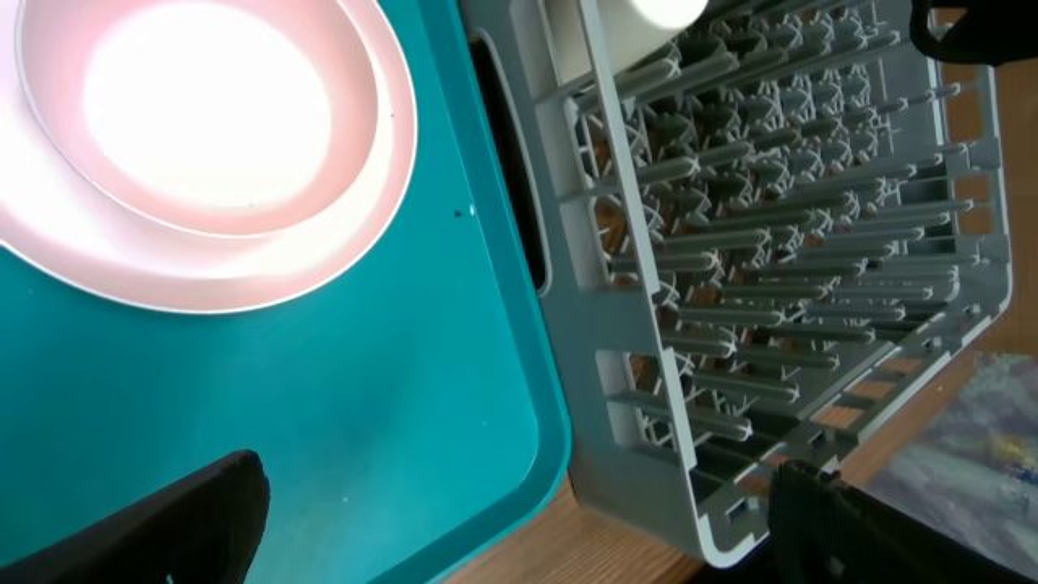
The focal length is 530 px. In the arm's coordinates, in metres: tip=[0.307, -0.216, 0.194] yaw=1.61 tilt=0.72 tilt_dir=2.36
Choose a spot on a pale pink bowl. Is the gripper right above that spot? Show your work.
Pale pink bowl: pixel (59, 75)
Where the gripper would land: (303, 361)
Error right in the picture ≈ -0.096 m
Error up in the picture ≈ 0.121 m
Picture right, in the arm's axes = (cos(yaw), sin(yaw)) = (cos(1.61), sin(1.61)) = (-0.039, 0.999)
Picture up, in the arm's axes = (-sin(yaw), cos(yaw)) = (-0.999, -0.039)
Move = error right × picture right + error up × picture up = -0.096 × (-0.039, 0.999) + 0.121 × (-0.999, -0.039) = (-0.117, -0.101) m
New position = tip + move = (0.307, -0.216) + (-0.117, -0.101) = (0.190, -0.317) m
Distance to move = √((-0.117)² + (-0.101)²) = 0.155 m
Lined up (within 0.02 m)? 0.155 ≥ 0.02, so no
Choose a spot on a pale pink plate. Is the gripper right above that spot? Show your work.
Pale pink plate: pixel (156, 266)
Where the gripper would land: (303, 361)
Error right in the picture ≈ -0.062 m
Error up in the picture ≈ 0.045 m
Picture right, in the arm's axes = (cos(yaw), sin(yaw)) = (cos(1.61), sin(1.61)) = (-0.039, 0.999)
Picture up, in the arm's axes = (-sin(yaw), cos(yaw)) = (-0.999, -0.039)
Move = error right × picture right + error up × picture up = -0.062 × (-0.039, 0.999) + 0.045 × (-0.999, -0.039) = (-0.043, -0.064) m
New position = tip + move = (0.307, -0.216) + (-0.043, -0.064) = (0.264, -0.280) m
Distance to move = √((-0.043)² + (-0.064)²) = 0.077 m
Lined up (within 0.02 m)? 0.077 ≥ 0.02, so no
